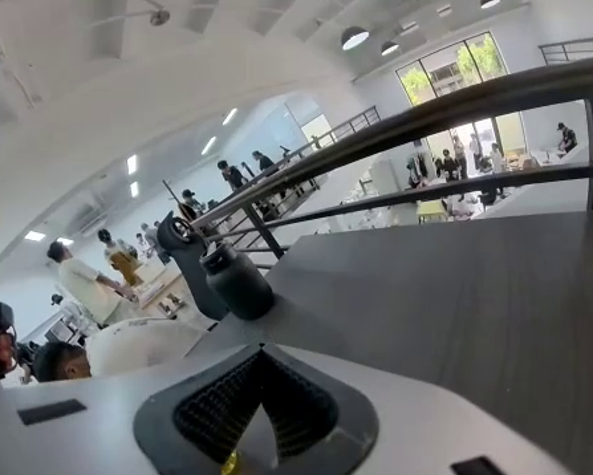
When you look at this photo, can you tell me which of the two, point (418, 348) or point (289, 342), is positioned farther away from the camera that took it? Point (289, 342).
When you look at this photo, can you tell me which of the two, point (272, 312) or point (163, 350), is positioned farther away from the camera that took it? Point (163, 350).
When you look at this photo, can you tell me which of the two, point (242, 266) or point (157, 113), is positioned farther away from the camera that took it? Point (157, 113).
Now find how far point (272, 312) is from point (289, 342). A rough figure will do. 127mm.
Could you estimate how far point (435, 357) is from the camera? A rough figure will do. 235mm.
